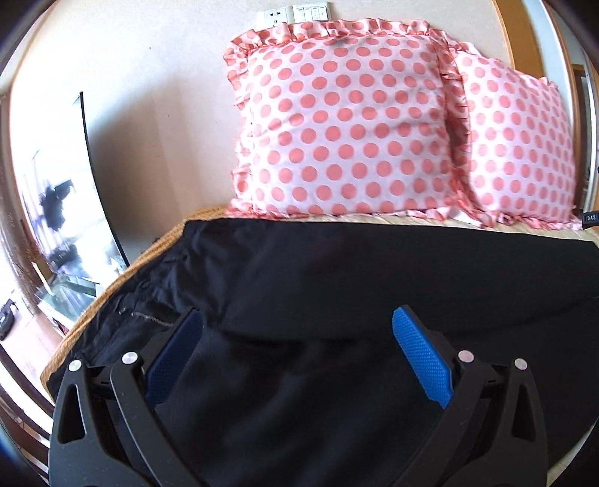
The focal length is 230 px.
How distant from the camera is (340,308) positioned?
0.671 ft

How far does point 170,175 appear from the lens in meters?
0.601

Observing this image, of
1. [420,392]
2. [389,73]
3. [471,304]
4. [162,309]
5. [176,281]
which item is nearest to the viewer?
[420,392]

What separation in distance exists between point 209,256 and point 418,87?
0.481 metres

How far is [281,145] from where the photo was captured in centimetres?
39.4

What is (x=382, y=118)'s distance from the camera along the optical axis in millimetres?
344

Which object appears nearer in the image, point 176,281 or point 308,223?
point 176,281

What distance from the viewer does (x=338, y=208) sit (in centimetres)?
41.0

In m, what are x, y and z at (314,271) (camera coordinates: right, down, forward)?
(0.017, 0.030, 0.257)

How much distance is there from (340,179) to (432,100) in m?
0.253

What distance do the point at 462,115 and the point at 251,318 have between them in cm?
55.0

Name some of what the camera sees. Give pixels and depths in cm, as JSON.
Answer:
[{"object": "black pants", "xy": [337, 285], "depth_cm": 23.3}, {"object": "zipper", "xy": [145, 317], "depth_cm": 22.7}, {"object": "polka-dot pillows", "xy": [344, 124], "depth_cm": 36.0}]

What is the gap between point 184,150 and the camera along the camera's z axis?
1.822 feet

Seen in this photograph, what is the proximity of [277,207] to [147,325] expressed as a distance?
0.312m

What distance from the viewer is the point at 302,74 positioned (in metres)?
0.349

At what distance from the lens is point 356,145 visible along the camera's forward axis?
0.367m

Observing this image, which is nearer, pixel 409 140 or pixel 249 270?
pixel 249 270

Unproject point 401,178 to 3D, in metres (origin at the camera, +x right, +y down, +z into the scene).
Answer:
(0.180, -0.117, 0.365)
